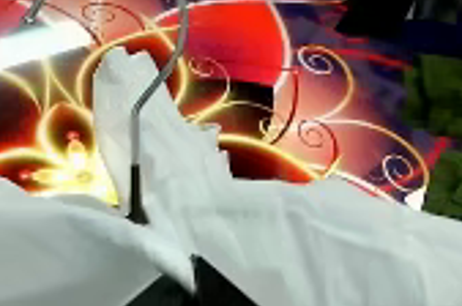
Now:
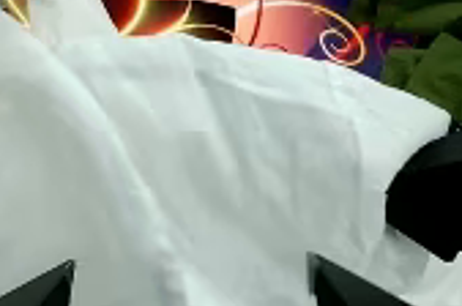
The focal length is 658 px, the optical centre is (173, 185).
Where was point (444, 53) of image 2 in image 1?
out of view
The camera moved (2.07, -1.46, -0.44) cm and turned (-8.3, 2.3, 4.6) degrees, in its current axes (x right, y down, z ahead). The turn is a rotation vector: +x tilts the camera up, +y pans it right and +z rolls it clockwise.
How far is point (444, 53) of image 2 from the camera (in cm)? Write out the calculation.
Match in image 1: out of view, so can't triangulate
Depth ≈ 75.9 cm
